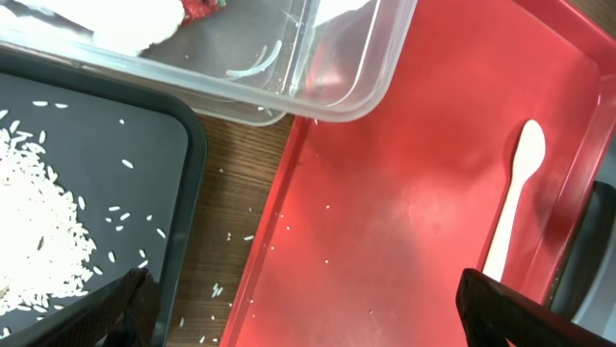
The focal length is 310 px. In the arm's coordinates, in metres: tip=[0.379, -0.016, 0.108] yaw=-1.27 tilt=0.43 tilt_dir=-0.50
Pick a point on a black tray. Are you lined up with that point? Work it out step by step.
Black tray: at (99, 141)
Where the gripper would land: (250, 198)
Error right in the image ≈ -0.082 m
Error up in the image ≈ 0.039 m
Image right, in the arm's axes = (cos(yaw), sin(yaw)) = (cos(-1.27), sin(-1.27)) = (0.296, -0.955)
Image up, in the arm's axes = (-sin(yaw), cos(yaw)) = (0.955, 0.296)
Move = error right × image right + error up × image up = -0.082 × (0.296, -0.955) + 0.039 × (0.955, 0.296) = (0.013, 0.090) m
Target = tip + move = (0.379, -0.016) + (0.013, 0.090) = (0.392, 0.074) m
Distance to move = √(0.013² + 0.090²) = 0.091 m
Lined up (within 0.02 m)? 0.091 ≥ 0.02, so no
